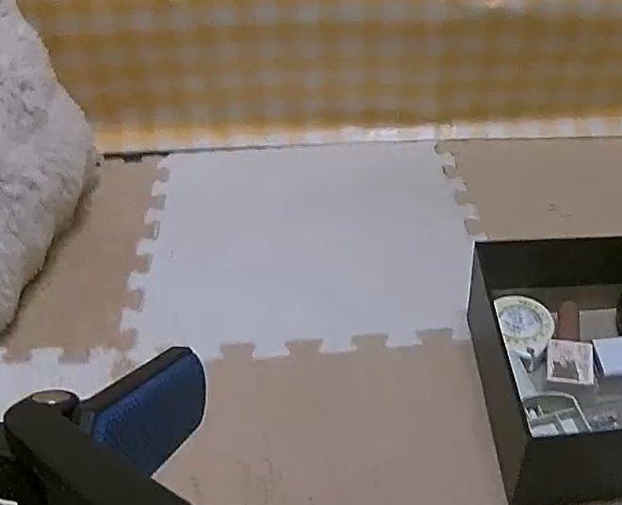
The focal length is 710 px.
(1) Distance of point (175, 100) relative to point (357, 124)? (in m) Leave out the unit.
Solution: 0.19
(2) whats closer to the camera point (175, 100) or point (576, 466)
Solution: point (576, 466)
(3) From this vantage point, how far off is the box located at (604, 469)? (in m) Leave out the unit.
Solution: 0.35
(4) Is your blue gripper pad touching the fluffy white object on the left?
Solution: No, my blue pad isn't touching the fluffy white object.
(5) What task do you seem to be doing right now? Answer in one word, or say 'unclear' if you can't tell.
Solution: Unclear
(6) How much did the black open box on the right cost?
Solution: I can't tell the box's price from what I see.
